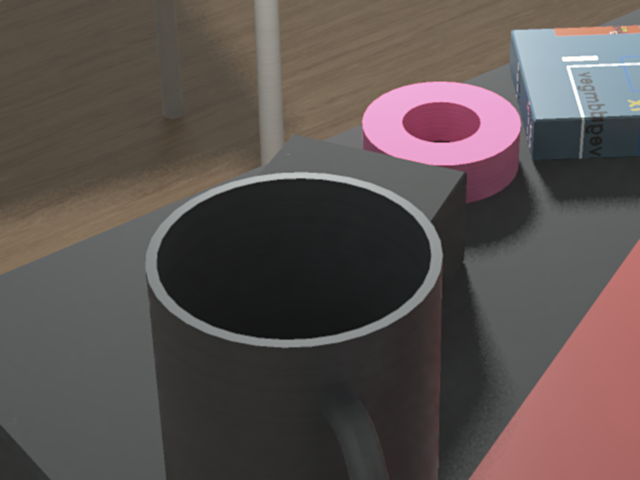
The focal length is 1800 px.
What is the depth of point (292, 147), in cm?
67.6
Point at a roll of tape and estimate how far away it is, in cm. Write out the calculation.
Pixel: (451, 120)
Endpoints: (381, 96), (517, 166)
Span in pixels = sqrt((517 - 381)^2 + (166 - 96)^2) = 153 px
Actual span ≈ 6.5 cm
Distance from the camera = focal length * actual span / span in pixels = 1800 * 6.5 / 153 = 76.5 cm
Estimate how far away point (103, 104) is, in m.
2.50
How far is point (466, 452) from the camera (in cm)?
59.6
